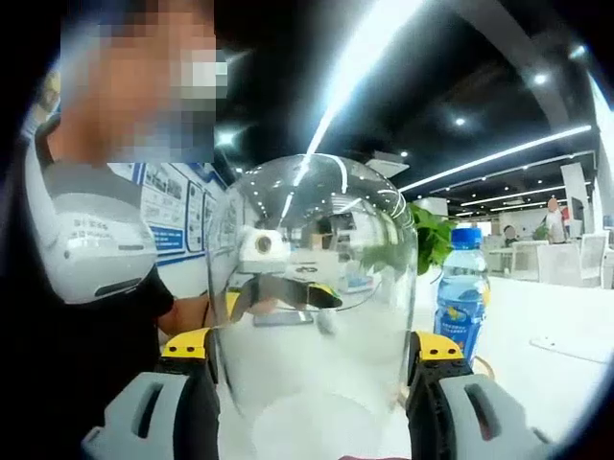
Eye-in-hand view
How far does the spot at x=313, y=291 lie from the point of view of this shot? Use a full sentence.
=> The spot at x=313, y=291 sits 80 millimeters from the camera.
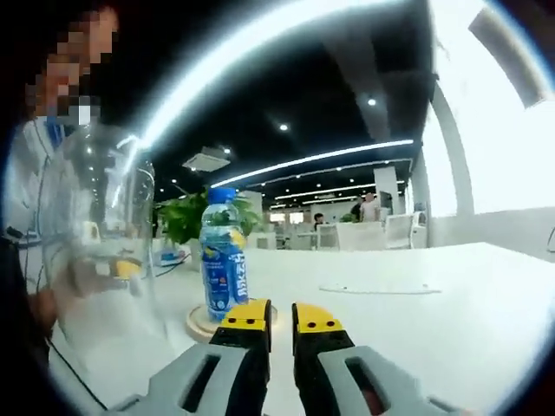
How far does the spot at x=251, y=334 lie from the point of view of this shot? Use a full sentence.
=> The spot at x=251, y=334 sits 69 millimeters from the camera.
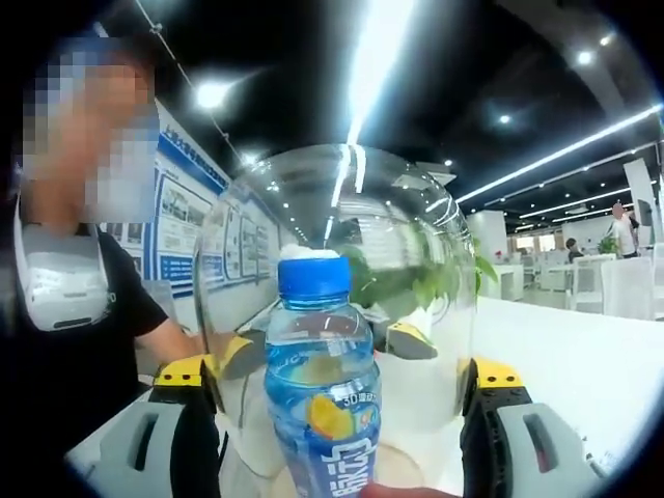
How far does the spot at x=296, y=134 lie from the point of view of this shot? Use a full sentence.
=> The spot at x=296, y=134 sits 2692 millimeters from the camera.
